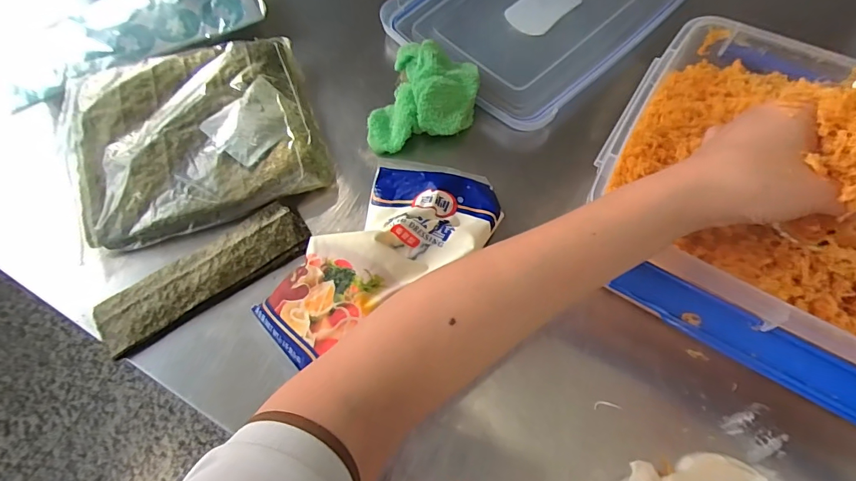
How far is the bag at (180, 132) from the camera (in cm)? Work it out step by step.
Edge pixels: (72, 174), (307, 105)
Physical size ≈ 24.9 cm
Size in the image = √((307 − 72)² + (174 − 105)²) = 245 px
Focal length ≈ 440 px
Depth = focal length × physical size / size in the image = 440 × 24.9 / 245 = 44.7 cm
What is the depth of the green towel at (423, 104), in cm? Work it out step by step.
Edge pixels: (401, 46), (400, 150)
Physical size ≈ 10.7 cm
Size in the image = √((401 − 400)² + (150 − 46)²) = 104 px
Depth = focal length × physical size / size in the image = 440 × 10.7 / 104 = 45.3 cm
